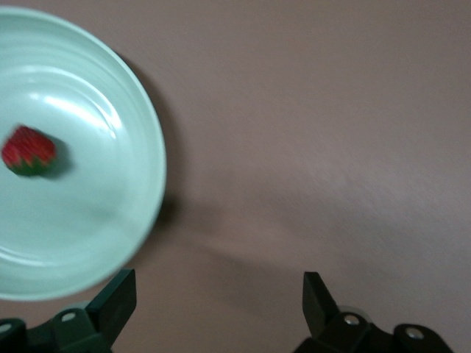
Say how the jaws should travel, in their own frame, to arrive at the pale mint-green plate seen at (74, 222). A rough figure will do. Head 115 millimeters to the left, 24 millimeters up and 56 millimeters forward.
With depth held fixed, what translation aligns the gripper with the red strawberry? A rough figure will do. Just 132 millimeters to the left and 78 millimeters up.
if the hand moves 20 millimeters straight ahead, does it still fall short of the red strawberry
(yes/no) yes
